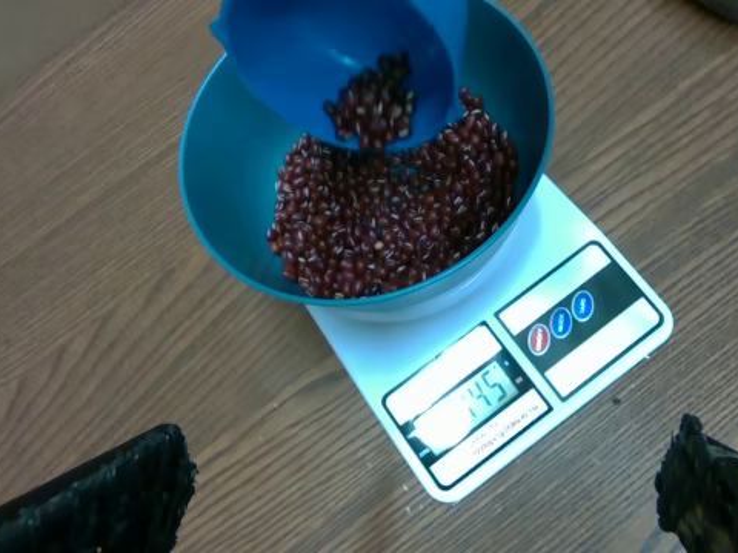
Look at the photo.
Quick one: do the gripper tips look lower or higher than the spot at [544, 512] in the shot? higher
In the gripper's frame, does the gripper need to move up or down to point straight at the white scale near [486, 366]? down
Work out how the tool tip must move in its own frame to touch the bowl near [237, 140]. 10.1 centimetres to the left, 2.3 centimetres up and 18.9 centimetres forward
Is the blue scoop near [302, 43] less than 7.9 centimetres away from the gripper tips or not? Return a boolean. false
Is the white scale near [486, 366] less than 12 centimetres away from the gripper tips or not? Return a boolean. false
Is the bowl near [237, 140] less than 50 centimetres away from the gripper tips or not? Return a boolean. true
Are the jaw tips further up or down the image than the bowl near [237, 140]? down
